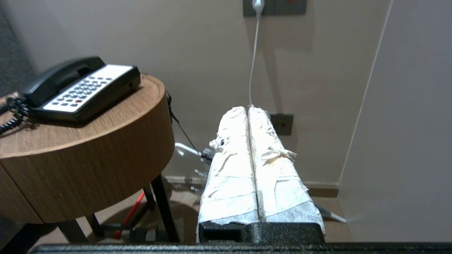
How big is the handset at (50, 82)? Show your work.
True span ≈ 18.2 cm
Endpoints: (24, 99), (94, 56)
Apparent span = √((94 - 24)² + (99 - 56)²) = 82 px
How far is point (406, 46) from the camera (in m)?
0.537
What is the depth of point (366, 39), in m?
0.648
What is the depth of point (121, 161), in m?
0.420
